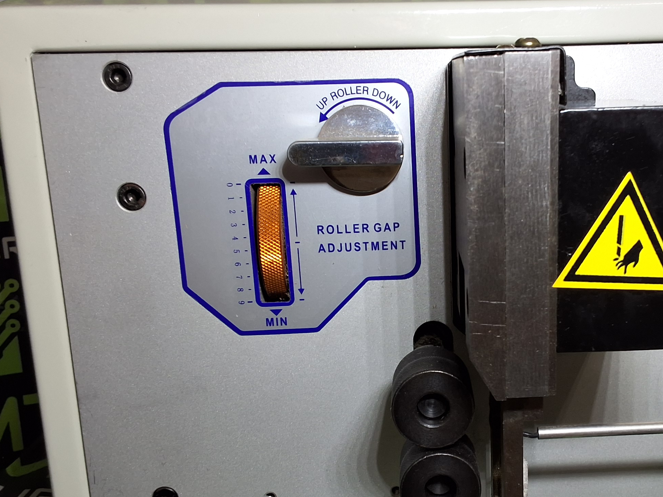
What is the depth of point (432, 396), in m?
0.261
